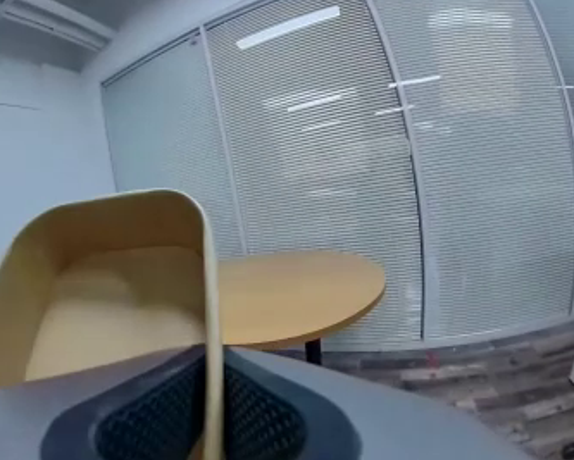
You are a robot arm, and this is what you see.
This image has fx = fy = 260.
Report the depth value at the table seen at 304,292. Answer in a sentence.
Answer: The table seen at 304,292 has a depth from the camera of 2.9ft.
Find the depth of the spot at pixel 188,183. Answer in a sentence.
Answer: Looking through the camera, the spot at pixel 188,183 is about 5.7ft away.
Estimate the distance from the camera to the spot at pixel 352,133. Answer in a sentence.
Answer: In this image, the depth of the spot at pixel 352,133 is roughly 4.9ft.
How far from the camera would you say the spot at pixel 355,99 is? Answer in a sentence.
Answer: Seen from the camera, the spot at pixel 355,99 lies at a depth of 4.7ft.
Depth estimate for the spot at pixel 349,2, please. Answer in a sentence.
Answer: The photo places the spot at pixel 349,2 at a depth of 4.3ft.
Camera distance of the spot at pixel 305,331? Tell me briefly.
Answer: The spot at pixel 305,331 is at a depth of 2.1ft.
